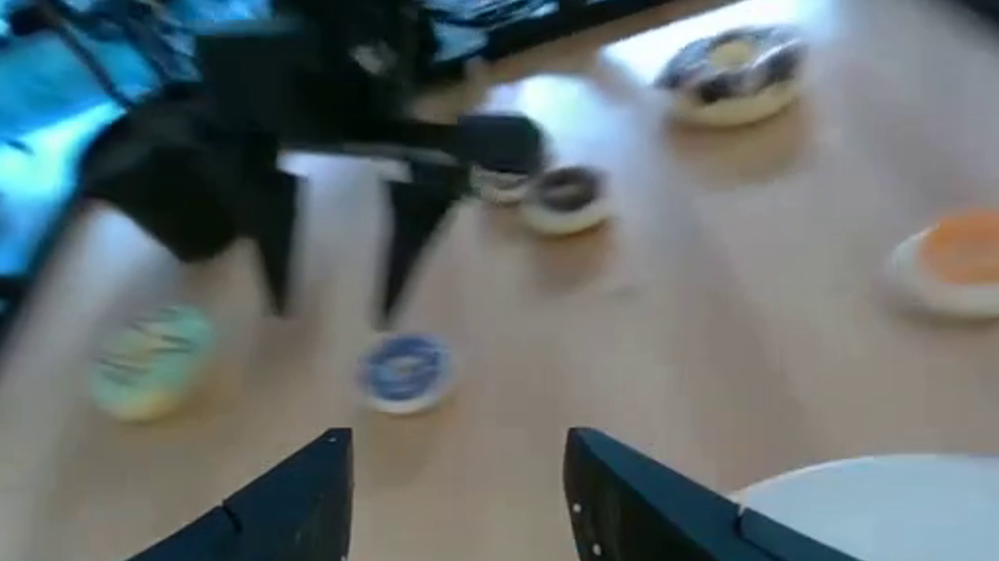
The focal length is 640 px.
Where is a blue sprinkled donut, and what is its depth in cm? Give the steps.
Position in the image: (407, 371)
Edges: (360, 374), (450, 374)
Apparent span = 450 − 360 = 90 px
Actual span ≈ 5.1 cm
Distance = focal length × actual span ÷ apparent span = 640 × 5.1 ÷ 90 = 36.3 cm
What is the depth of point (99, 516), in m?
0.37
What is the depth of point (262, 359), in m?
0.41
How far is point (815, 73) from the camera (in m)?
0.41
